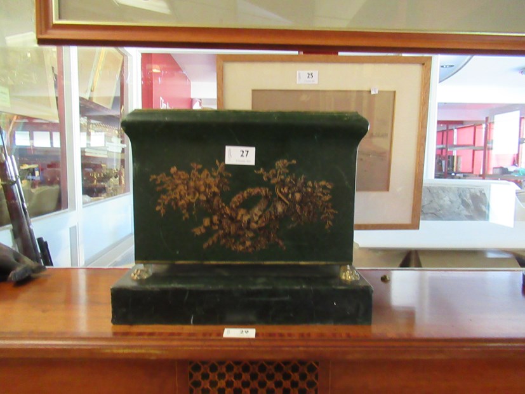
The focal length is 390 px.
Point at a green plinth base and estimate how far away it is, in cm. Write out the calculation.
Location: (242, 297)
Edge pixels: (111, 297), (370, 297)
Size in the image = 370 - 111 = 259 px
True size: about 40.4 cm
Depth = focal length * true size / size in the image = 390 * 40.4 / 259 = 60.8 cm
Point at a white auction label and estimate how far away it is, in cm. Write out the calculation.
Location: (239, 333)
Edge pixels: (223, 333), (254, 333)
Size in the image = 254 - 223 = 31 px
True size: about 4.7 cm
Depth = focal length * true size / size in the image = 390 * 4.7 / 31 = 59.1 cm
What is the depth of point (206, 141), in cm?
61.5
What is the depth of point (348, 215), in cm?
63.0
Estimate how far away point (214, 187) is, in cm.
62.2
